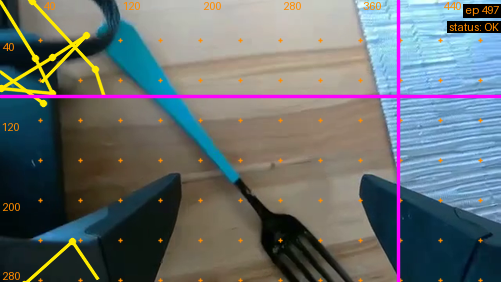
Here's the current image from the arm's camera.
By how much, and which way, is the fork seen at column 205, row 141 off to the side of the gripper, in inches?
Left: 1.3 in

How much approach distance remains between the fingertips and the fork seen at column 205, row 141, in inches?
0.8 in

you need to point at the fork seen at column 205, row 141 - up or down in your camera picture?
Up

